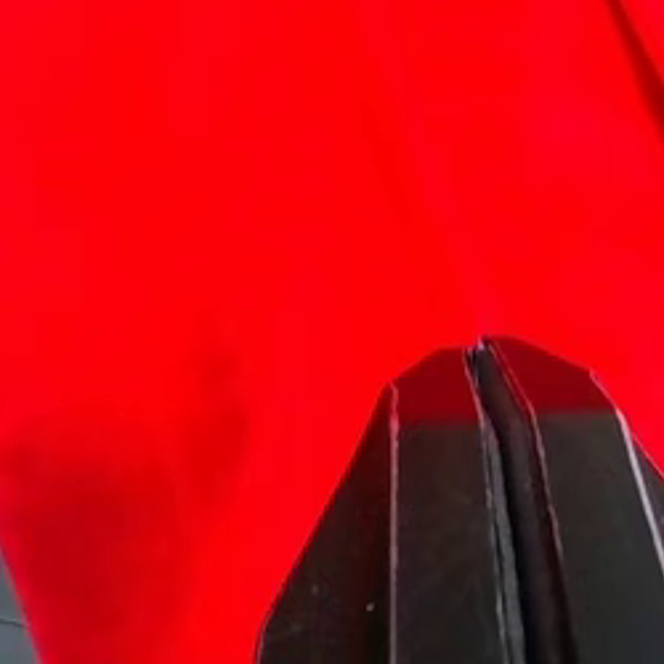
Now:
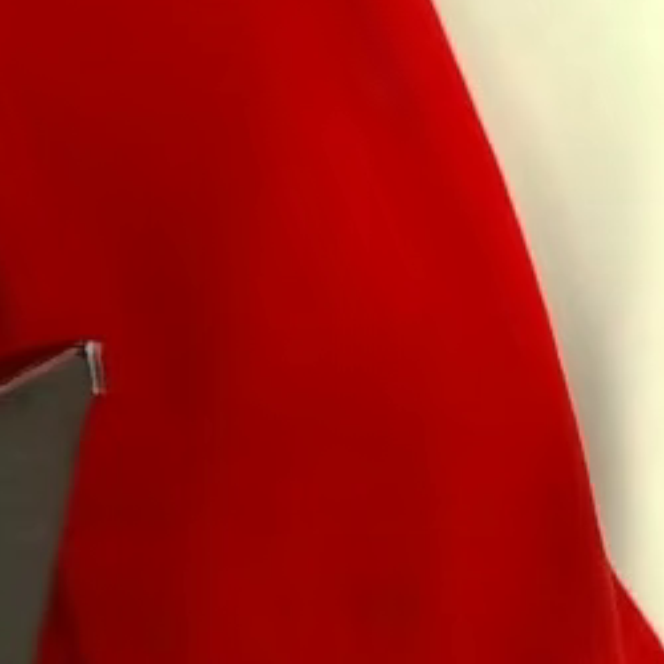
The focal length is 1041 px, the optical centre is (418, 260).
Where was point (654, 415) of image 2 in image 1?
out of view
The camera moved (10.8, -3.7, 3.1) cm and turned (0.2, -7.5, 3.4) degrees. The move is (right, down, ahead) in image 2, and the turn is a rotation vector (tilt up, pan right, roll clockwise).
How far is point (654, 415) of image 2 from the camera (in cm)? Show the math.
In image 1: out of view, so can't triangulate
Depth by eye ≈ 14.6 cm
